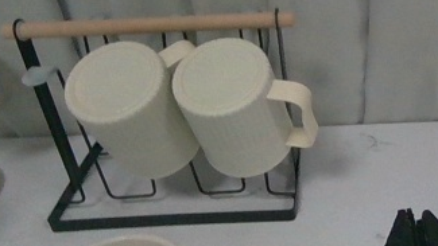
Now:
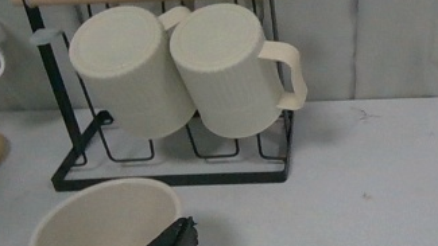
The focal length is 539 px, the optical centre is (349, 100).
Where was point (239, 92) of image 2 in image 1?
[246, 134]
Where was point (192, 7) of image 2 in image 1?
[194, 40]
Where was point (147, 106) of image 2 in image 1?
[148, 148]
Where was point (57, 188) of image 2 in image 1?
[53, 229]
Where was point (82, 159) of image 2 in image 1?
[80, 195]
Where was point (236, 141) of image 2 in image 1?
[243, 179]
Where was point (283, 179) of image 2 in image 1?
[292, 217]
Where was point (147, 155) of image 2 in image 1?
[149, 191]
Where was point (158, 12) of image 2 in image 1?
[159, 47]
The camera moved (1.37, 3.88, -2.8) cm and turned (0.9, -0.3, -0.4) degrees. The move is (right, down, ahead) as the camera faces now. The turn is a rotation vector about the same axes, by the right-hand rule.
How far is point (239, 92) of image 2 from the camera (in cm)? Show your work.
Match in image 1: (246, 134)
Lens distortion: small
Without the rotation = (246, 134) rotated by (-0.9, 0.3, 0.4) degrees = (249, 142)
Shift in y = 142 - 92 = 50 px
Pixels from centre = 142 - 100 = 42 px
Depth = (focal length * move down - pixels from centre * move ahead) / shift = (539 * 3.88 - 42 * (-2.8)) / 50 = (2091.32 - (-117.6)) / 50 = 2208.92 / 50 = 44.2 cm
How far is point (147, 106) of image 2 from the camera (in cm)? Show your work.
Match in image 1: (148, 148)
Lens distortion: small
Without the rotation = (148, 148) rotated by (-0.9, 0.3, 0.4) degrees = (151, 155)
Shift in y = 155 - 106 = 49 px
Pixels from centre = 155 - 100 = 55 px
Depth = (focal length * move down - pixels from centre * move ahead) / shift = (539 * 3.88 - 55 * (-2.8)) / 49 = (2091.32 - (-154)) / 49 = 2245.32 / 49 = 45.8 cm
